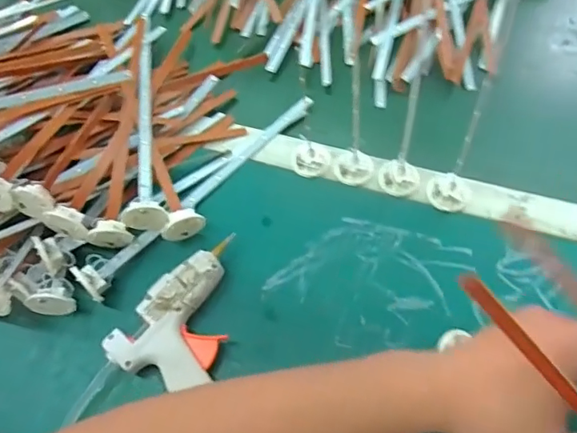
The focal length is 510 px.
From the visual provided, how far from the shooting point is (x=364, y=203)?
19.48 inches

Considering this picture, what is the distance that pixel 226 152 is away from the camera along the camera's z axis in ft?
1.748

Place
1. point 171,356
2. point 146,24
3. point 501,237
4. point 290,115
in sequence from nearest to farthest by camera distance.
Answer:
point 171,356 → point 501,237 → point 290,115 → point 146,24

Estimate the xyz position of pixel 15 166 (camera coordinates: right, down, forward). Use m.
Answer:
(-0.245, -0.047, 0.469)

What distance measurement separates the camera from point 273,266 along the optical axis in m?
0.472

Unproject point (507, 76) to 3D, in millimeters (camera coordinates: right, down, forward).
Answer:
(287, -183, 642)

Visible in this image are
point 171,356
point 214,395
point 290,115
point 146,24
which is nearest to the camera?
point 214,395

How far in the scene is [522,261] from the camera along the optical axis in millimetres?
458

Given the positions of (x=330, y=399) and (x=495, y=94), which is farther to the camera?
(x=495, y=94)

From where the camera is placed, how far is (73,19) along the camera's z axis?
0.636 m

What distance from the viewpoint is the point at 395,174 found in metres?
0.491

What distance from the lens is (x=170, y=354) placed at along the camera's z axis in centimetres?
42.5

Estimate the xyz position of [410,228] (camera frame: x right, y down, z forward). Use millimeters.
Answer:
(115, 10, 476)

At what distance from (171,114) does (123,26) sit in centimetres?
17.7

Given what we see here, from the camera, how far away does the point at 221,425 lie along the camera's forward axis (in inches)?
11.72

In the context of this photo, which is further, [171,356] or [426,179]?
[426,179]

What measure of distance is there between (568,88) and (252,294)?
45.7cm

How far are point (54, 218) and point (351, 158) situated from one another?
10.83 inches

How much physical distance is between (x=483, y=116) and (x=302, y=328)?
1.326 ft

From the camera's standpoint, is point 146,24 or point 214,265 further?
point 146,24

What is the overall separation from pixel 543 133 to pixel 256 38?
1.256 ft

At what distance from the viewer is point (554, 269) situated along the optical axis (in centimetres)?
45.4

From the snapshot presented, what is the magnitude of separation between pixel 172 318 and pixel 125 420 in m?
0.157
